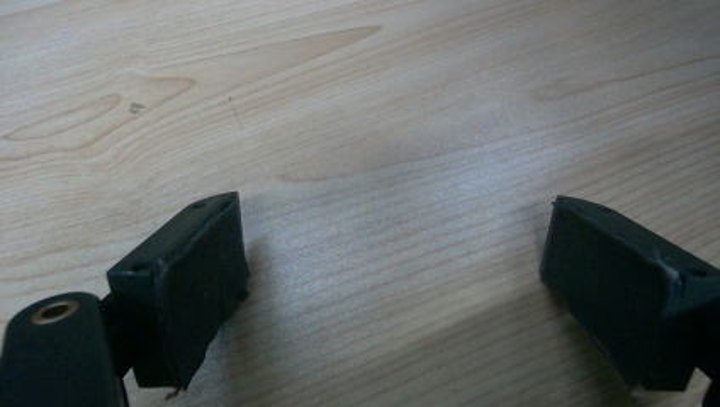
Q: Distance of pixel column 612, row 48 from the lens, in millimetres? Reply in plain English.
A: Seen from the camera, pixel column 612, row 48 lies at a depth of 174 millimetres.
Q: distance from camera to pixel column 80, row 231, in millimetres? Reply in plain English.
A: Pixel column 80, row 231 has a depth from the camera of 137 millimetres.
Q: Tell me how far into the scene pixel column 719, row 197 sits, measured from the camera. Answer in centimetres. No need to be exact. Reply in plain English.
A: Pixel column 719, row 197 sits 14 centimetres from the camera.
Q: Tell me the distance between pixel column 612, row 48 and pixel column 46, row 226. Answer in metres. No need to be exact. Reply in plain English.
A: The segment joining pixel column 612, row 48 and pixel column 46, row 226 has a length of 0.25 metres.
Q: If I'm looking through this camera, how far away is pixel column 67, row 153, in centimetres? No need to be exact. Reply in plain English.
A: From the viewpoint of this photo, pixel column 67, row 153 is 15 centimetres away.
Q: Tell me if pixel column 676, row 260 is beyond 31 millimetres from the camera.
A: yep
